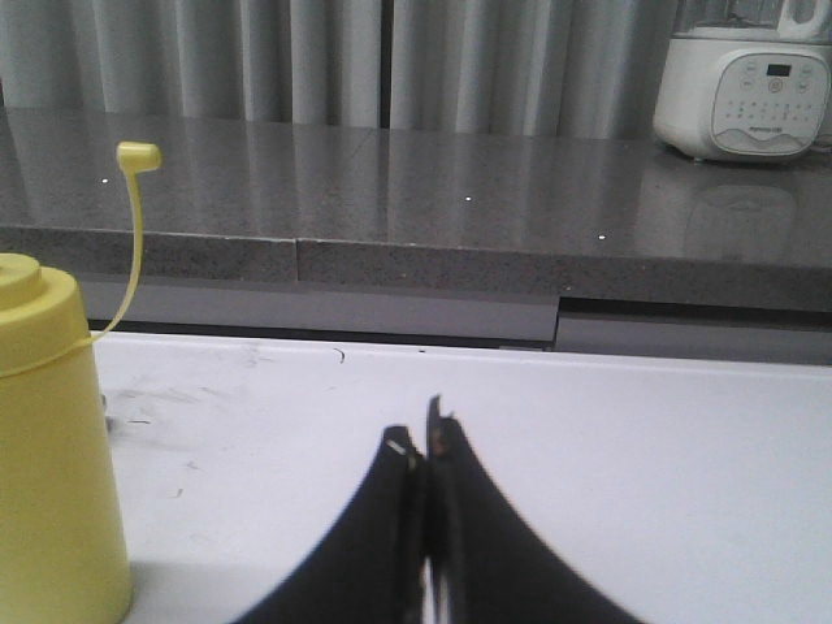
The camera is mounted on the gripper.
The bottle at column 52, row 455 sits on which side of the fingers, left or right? Pretty sure it's left.
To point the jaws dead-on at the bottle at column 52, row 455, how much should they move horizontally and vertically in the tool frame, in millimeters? It's 141 mm left and 73 mm down in the gripper's frame.
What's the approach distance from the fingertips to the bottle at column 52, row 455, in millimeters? 111 mm.
